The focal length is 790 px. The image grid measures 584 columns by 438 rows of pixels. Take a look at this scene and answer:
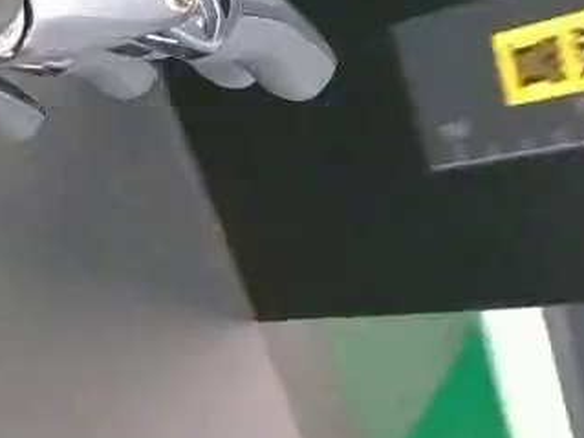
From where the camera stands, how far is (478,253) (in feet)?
0.818

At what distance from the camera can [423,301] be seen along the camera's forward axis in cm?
26.6

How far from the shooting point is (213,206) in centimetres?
29.1

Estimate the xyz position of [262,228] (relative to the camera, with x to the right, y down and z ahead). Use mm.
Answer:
(-11, 3, 284)

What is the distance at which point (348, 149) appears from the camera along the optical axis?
0.836ft

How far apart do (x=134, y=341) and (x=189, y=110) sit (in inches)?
3.29

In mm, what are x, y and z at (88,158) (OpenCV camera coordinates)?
(-64, -19, 245)

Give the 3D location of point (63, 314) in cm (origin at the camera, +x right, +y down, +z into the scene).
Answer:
(-6.8, 2.8, 22.7)

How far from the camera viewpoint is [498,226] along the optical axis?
0.243 m

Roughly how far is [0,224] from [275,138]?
9.7cm

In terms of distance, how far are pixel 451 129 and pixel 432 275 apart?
49 millimetres

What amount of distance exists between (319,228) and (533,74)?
84 millimetres

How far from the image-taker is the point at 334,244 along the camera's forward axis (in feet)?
0.898

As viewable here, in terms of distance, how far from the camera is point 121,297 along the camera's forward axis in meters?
0.249

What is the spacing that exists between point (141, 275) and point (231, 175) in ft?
0.164

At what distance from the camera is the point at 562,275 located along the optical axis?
0.240m

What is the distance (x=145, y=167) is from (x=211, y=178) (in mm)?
28

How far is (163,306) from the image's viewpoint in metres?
0.265
